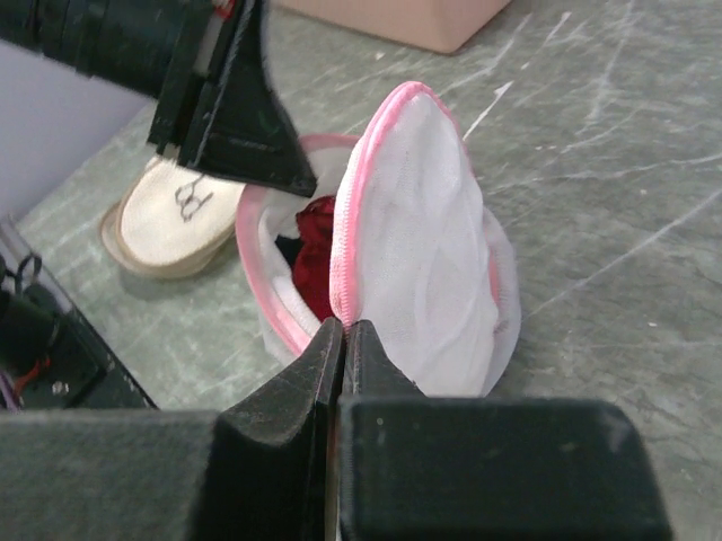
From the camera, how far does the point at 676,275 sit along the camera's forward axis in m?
0.31

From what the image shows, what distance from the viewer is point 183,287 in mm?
472

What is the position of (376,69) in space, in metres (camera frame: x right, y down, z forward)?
(0.018, -0.232, 0.561)

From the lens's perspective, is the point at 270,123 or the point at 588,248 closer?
the point at 270,123

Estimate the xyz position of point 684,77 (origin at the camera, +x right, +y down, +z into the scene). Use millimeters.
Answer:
(268, -160, 396)

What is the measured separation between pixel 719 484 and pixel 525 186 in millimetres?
236

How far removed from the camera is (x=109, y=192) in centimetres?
62.2

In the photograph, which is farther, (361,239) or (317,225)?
(317,225)

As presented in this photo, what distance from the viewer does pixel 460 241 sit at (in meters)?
0.19

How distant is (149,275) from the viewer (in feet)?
1.64

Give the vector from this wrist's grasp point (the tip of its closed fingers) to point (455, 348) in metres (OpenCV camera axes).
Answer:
(0.039, 0.012, 0.039)

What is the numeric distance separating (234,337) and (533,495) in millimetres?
405

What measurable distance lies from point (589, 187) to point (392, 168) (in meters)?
0.27

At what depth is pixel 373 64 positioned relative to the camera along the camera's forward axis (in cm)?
56.9

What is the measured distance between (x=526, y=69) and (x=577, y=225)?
0.657ft

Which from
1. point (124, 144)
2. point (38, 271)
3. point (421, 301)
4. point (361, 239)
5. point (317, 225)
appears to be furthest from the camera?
point (124, 144)

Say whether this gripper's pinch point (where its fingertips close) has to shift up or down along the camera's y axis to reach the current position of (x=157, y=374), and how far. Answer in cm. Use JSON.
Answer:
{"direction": "down", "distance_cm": 7.2}

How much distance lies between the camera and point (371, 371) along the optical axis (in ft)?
0.32

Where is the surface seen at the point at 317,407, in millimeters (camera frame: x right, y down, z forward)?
(-7, 22, 80)

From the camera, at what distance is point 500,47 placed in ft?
1.65

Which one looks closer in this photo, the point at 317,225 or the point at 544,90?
the point at 317,225

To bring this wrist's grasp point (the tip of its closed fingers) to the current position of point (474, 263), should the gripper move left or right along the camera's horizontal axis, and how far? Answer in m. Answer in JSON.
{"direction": "right", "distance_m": 0.049}

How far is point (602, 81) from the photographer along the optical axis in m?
0.42

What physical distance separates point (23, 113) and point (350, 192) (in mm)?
682

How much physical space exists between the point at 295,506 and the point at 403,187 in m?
0.13

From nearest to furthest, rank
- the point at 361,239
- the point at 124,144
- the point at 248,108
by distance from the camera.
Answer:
the point at 361,239 < the point at 248,108 < the point at 124,144

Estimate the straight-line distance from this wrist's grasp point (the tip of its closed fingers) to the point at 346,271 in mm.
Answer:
18
